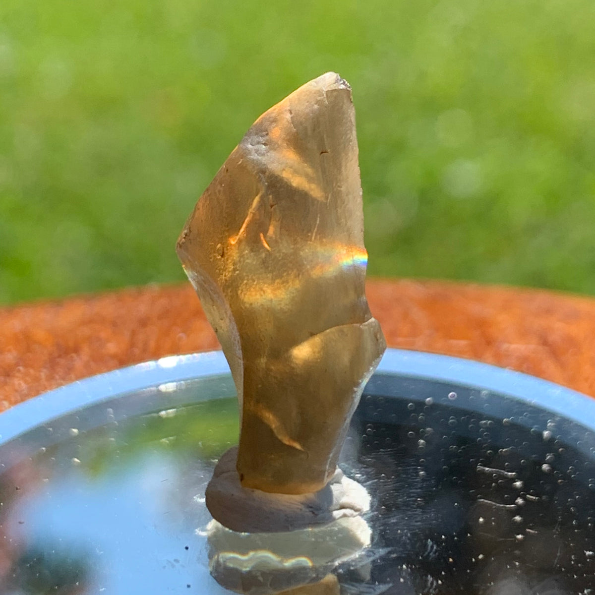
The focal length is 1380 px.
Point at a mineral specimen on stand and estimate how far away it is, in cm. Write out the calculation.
Location: (289, 283)
Endpoints: (289, 96), (289, 492)
Apparent span = 492 - 96 = 396 px
True span ~ 2.7 cm
Distance from the camera = focal length * true span / apparent span = 1380 * 2.7 / 396 = 9.4 cm
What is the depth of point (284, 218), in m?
0.09
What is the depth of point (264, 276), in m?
0.09
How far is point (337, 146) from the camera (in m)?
0.09
